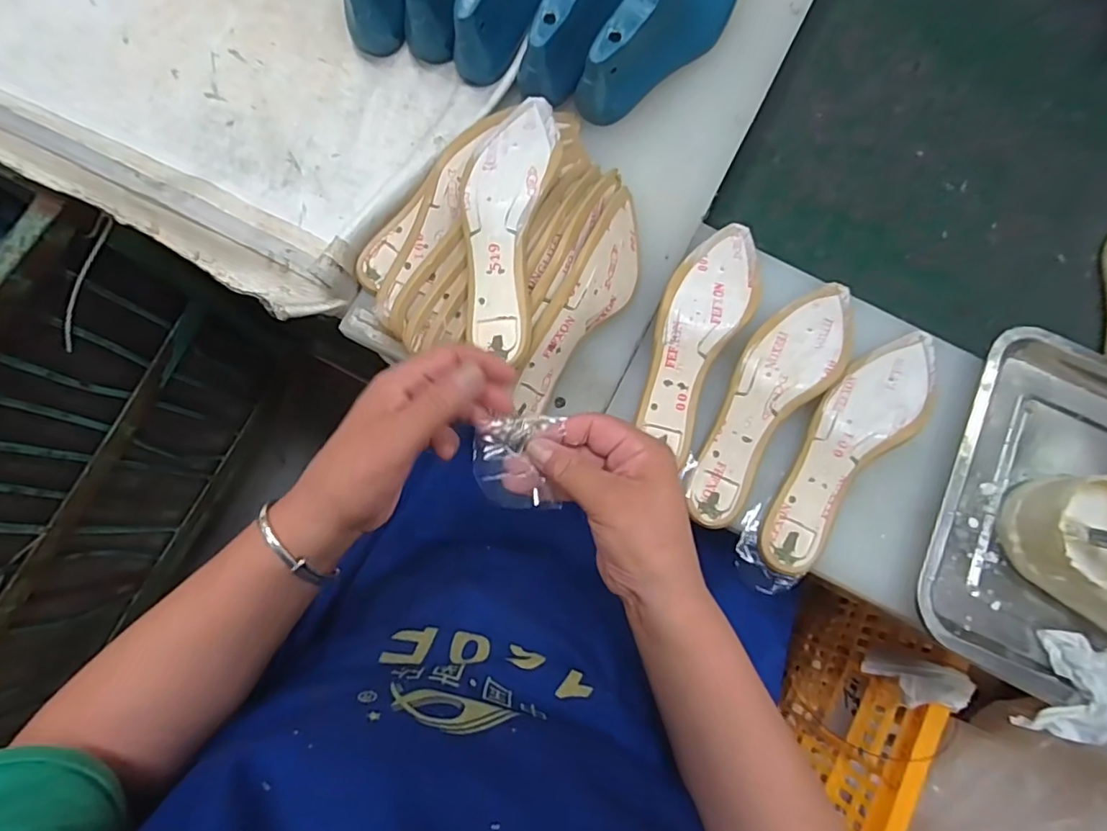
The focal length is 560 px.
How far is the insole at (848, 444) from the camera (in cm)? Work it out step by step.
Edge pixels: (931, 335), (759, 554)
Physical size ~ 23.3 cm
Size in pixels = sqrt((931 - 759)**2 + (554 - 335)**2) = 278 px
Distance from the camera = focal length * physical size / size in pixels = 560 * 23.3 / 278 = 46.9 cm
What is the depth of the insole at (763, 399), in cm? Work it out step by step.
Edge pixels: (846, 287), (688, 505)
Physical size ~ 22.6 cm
Size in pixels = sqrt((846 - 688)**2 + (505 - 287)**2) = 269 px
Distance from the camera = focal length * physical size / size in pixels = 560 * 22.6 / 269 = 47.0 cm
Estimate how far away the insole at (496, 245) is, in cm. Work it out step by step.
Edge pixels: (530, 97), (484, 350)
Physical size ~ 20.4 cm
Size in pixels = sqrt((530 - 484)**2 + (350 - 97)**2) = 257 px
Distance from the camera = focal length * physical size / size in pixels = 560 * 20.4 / 257 = 44.5 cm
